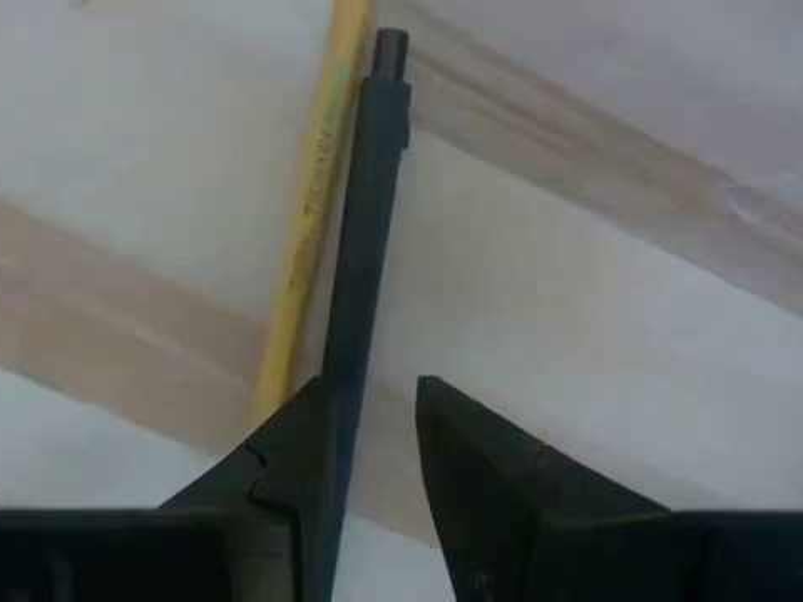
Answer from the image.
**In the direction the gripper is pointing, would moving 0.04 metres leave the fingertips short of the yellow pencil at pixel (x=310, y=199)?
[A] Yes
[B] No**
B

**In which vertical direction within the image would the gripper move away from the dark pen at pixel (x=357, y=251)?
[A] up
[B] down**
B

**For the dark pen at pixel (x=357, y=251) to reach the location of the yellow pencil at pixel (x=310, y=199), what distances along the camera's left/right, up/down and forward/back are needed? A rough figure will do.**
Left 0.01 metres, up 0.01 metres, forward 0.00 metres.

